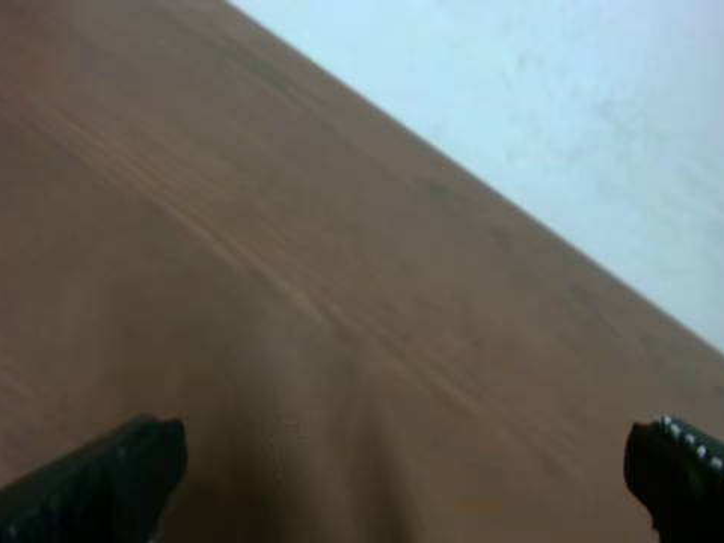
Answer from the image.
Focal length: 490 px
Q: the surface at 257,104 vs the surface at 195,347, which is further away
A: surface at 257,104
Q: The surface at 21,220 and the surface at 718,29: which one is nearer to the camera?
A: surface at 21,220
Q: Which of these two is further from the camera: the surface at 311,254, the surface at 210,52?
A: surface at 210,52
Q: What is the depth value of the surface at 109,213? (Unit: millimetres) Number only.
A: 278
